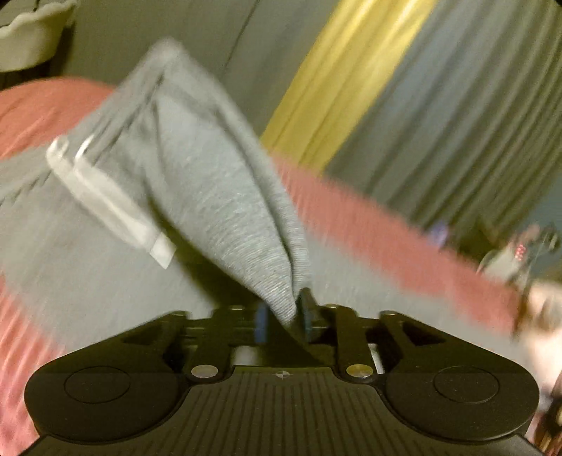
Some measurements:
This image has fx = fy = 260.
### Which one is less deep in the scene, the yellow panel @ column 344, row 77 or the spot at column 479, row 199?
The yellow panel @ column 344, row 77

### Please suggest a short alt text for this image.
Robot gripper at a grey cloth

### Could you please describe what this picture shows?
A black gripper is at a raised fold of grey fabric that is spread over a reddish surface, with grey and yellow panels behind it and some blurry items off to the right.

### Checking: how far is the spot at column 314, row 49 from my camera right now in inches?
36.0 inches

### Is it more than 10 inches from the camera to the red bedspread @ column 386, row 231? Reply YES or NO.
YES

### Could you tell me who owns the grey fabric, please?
I can't tell from the photo who owns it.

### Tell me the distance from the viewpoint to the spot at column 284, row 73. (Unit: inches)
38.7 inches

